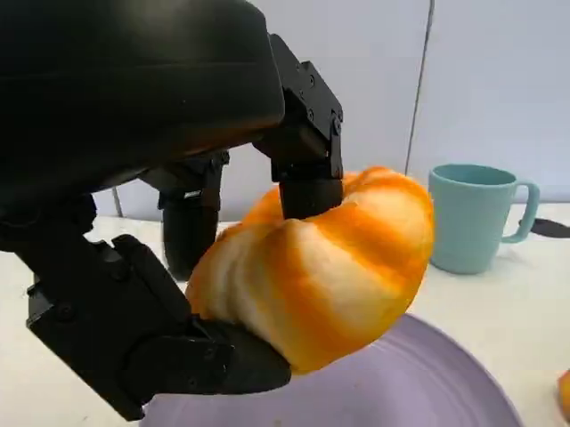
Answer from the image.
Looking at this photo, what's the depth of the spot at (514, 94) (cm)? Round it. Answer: About 45 centimetres from the camera.
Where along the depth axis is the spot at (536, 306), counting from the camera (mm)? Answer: Depth: 313 millimetres.
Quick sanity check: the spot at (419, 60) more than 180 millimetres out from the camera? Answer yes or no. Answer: yes
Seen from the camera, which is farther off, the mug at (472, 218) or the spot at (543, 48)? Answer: The spot at (543, 48) is further away.
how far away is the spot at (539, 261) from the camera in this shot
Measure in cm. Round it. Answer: The spot at (539, 261) sits about 39 centimetres away.
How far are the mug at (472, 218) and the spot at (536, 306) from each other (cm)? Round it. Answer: Best guess: 10 centimetres.
